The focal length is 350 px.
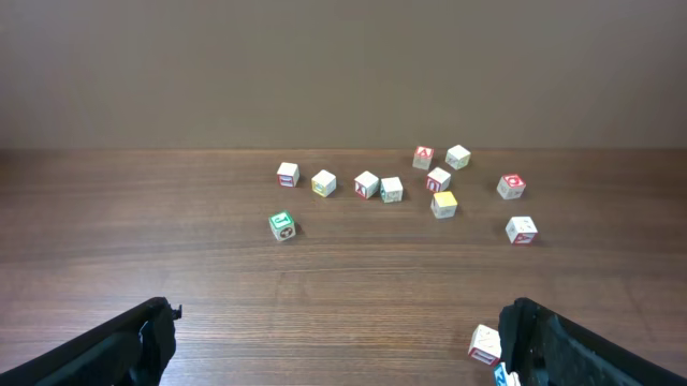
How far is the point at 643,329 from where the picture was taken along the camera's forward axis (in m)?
0.435

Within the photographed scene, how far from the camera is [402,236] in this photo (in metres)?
0.541

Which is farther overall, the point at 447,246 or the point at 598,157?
the point at 598,157

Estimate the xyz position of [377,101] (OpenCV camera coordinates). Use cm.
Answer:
(5.9, -16.4, 61.9)

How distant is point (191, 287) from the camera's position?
19.02 inches

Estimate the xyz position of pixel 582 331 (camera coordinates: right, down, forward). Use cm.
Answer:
(5.0, 2.9, 7.2)

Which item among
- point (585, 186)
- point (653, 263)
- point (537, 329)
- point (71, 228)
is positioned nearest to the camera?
point (537, 329)

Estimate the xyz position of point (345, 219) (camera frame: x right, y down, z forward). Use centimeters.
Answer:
(0.2, 4.1, 56.7)

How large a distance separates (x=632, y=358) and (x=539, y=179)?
0.641 m

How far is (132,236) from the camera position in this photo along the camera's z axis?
0.548m

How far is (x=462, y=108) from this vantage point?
2.057 ft

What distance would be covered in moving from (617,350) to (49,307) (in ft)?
2.015

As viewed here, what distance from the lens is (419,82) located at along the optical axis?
1.937ft

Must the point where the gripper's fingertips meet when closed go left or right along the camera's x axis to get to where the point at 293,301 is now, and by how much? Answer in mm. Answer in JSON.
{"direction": "left", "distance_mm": 67}

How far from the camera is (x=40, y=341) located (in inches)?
17.07

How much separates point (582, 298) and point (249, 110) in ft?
1.969

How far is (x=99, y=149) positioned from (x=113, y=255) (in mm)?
298

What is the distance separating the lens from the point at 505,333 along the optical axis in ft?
0.323

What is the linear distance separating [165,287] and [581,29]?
719 millimetres

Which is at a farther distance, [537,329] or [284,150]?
[284,150]

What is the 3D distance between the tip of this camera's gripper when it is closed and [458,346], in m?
0.388

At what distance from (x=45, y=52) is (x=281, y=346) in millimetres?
605

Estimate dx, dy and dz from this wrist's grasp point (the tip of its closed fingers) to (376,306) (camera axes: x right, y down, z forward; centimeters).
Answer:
(4.4, 11.5, 36.6)

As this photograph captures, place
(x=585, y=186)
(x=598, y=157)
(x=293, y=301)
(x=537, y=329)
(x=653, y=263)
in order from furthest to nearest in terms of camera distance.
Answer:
(x=598, y=157) > (x=585, y=186) > (x=653, y=263) > (x=293, y=301) > (x=537, y=329)

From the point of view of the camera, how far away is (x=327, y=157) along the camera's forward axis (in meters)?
0.677

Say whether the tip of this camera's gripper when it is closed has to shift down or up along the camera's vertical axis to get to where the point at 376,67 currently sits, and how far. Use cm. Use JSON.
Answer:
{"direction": "up", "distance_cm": 24.2}

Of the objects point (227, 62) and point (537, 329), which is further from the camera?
point (227, 62)
